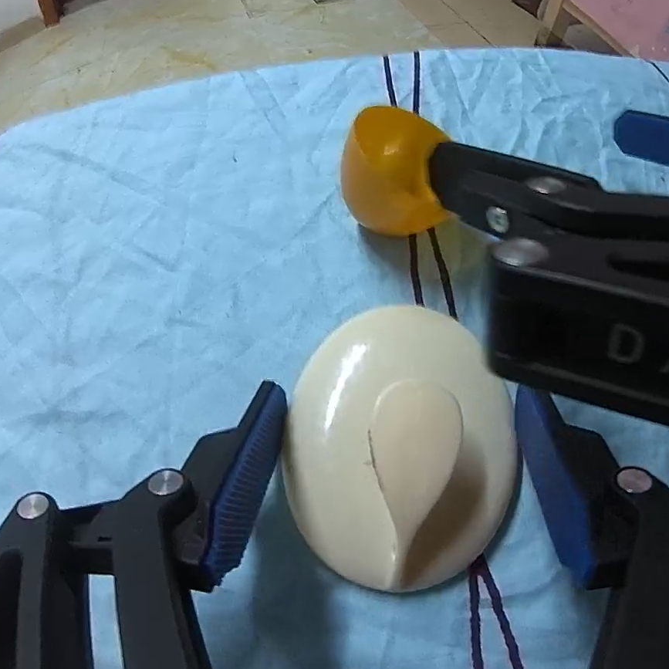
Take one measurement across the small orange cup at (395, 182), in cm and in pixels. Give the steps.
Real size ~ 3.9 cm
Edges: (395, 107), (395, 235)
Apparent size = 235 - 107 = 128 px
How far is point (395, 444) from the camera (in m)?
0.097
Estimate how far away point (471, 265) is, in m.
0.155
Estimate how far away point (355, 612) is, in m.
0.097
